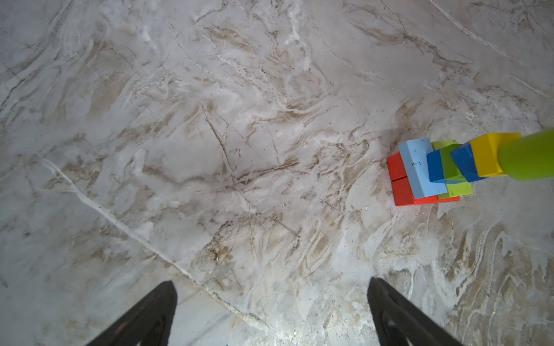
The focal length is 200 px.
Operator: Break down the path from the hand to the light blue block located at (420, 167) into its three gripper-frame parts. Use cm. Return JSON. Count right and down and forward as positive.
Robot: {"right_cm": 16.1, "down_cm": -0.6, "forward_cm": 13.2}
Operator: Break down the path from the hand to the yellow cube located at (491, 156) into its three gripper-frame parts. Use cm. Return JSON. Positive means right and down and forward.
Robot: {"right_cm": 17.4, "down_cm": -3.6, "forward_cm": 8.3}
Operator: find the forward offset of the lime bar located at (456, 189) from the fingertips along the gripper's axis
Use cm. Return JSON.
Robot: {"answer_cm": 12.1}
